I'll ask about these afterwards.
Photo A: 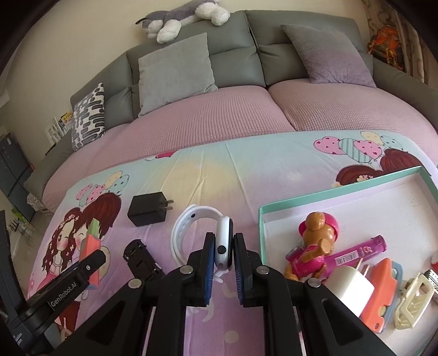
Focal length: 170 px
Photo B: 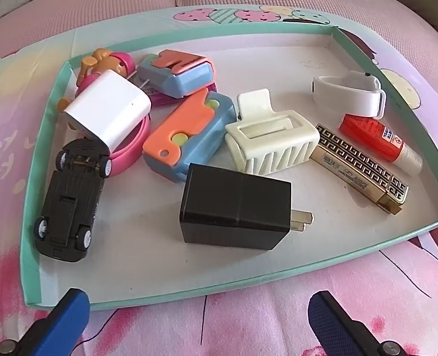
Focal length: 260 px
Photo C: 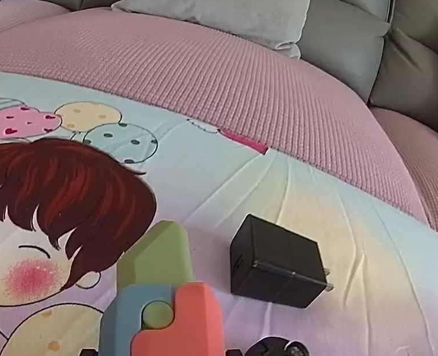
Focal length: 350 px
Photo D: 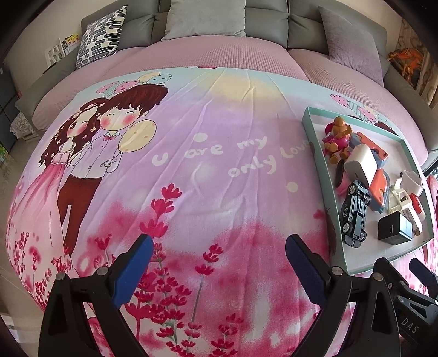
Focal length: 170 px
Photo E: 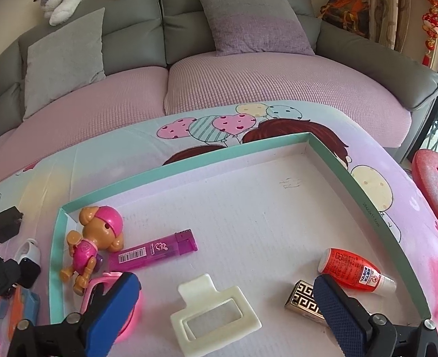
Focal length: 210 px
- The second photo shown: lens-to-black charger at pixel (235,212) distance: 12 cm
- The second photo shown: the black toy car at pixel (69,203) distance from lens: 13 cm
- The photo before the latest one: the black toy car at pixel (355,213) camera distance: 13 cm
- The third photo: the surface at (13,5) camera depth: 70 cm
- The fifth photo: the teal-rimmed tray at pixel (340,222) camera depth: 17 cm
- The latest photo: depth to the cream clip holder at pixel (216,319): 13 cm
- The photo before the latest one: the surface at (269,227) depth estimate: 16 cm
